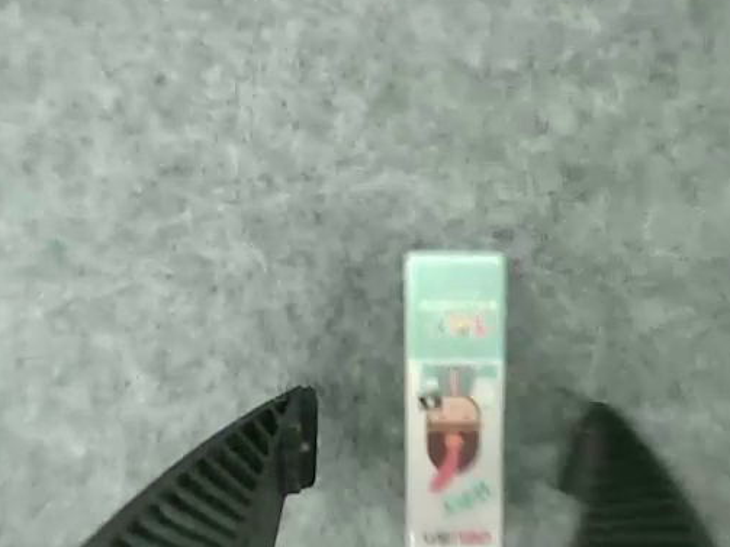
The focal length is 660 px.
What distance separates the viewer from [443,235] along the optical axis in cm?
12.4

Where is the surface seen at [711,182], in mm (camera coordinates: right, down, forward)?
(63, -17, 124)

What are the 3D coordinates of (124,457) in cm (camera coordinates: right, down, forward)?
(-4.8, 3.6, 12.8)

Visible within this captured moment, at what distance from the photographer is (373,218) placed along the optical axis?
0.406 feet

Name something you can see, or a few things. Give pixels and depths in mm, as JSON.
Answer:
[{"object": "small mint-green box", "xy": [454, 318], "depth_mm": 115}]

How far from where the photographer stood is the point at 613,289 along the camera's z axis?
0.411 feet

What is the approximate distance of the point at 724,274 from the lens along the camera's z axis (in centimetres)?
12.5

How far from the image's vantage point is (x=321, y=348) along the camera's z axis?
12.6cm

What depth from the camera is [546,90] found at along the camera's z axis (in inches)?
4.80

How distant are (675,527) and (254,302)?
78 mm

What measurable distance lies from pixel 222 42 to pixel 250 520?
3.24 inches

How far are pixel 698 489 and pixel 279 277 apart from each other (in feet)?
0.300

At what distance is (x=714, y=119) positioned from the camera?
0.122 metres

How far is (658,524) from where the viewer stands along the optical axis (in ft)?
0.302
